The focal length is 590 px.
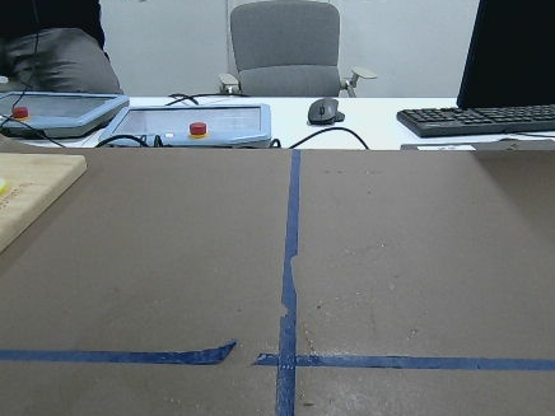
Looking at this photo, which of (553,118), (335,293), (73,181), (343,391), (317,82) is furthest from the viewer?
(317,82)

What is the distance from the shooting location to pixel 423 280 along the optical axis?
0.442 metres

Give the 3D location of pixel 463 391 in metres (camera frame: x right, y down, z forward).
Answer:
(0.106, 0.104, 0.332)

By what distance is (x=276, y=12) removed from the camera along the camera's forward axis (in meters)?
2.300

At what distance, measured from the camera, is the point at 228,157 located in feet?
2.293

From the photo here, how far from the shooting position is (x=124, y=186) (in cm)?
61.5

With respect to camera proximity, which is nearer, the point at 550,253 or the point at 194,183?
the point at 550,253

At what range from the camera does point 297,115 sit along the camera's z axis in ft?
4.094

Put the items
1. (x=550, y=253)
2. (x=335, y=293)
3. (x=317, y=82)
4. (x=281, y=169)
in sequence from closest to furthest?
(x=335, y=293)
(x=550, y=253)
(x=281, y=169)
(x=317, y=82)

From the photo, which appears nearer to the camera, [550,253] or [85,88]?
[550,253]

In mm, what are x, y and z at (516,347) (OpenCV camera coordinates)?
(150, 88, 369)

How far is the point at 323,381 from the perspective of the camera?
340 mm

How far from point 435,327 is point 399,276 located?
6.7 cm

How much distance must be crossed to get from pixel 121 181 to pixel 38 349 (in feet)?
0.933

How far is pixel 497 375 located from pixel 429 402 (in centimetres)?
5.0

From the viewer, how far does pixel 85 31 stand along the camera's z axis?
67.35 inches

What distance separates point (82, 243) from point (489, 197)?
15.30 inches

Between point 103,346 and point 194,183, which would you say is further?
point 194,183

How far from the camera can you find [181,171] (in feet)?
2.149

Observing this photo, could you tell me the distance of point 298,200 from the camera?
581 mm

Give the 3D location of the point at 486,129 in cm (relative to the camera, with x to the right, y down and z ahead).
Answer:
(39.6, -14.9, 111.6)

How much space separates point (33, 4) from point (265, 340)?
4.898 feet

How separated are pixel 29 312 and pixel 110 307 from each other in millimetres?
54
